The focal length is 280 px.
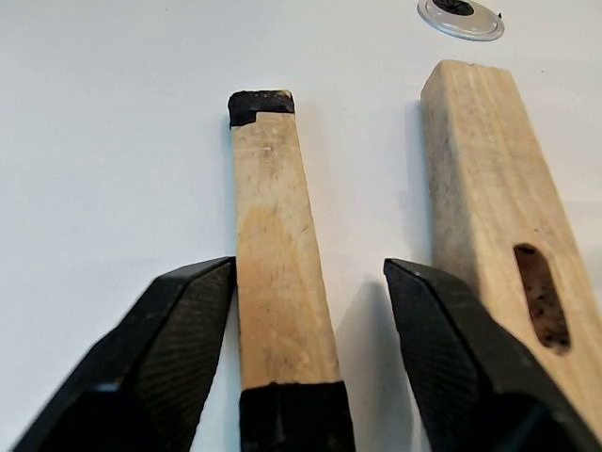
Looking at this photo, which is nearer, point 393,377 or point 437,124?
point 393,377

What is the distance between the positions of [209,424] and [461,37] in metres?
0.264

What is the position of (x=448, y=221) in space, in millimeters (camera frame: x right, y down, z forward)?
(52, -8, 104)

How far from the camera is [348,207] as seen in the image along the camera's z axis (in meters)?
0.119

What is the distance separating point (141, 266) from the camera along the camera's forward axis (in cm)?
10.1

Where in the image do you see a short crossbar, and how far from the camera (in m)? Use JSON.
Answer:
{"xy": [274, 198], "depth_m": 0.100}

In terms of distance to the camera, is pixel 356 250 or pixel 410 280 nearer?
pixel 410 280

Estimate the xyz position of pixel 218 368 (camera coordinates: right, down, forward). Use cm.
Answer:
(-2.7, 3.9, 8.9)

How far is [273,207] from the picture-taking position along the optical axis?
0.322ft

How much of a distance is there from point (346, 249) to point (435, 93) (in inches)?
3.36

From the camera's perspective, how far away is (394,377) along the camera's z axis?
9.2cm

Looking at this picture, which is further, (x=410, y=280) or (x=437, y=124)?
(x=437, y=124)

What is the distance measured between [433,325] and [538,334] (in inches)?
1.42

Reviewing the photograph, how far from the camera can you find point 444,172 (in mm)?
112

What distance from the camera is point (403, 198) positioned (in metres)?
0.123

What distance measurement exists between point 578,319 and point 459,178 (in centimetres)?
5.5

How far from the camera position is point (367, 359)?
9.4cm

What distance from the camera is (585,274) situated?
93 millimetres
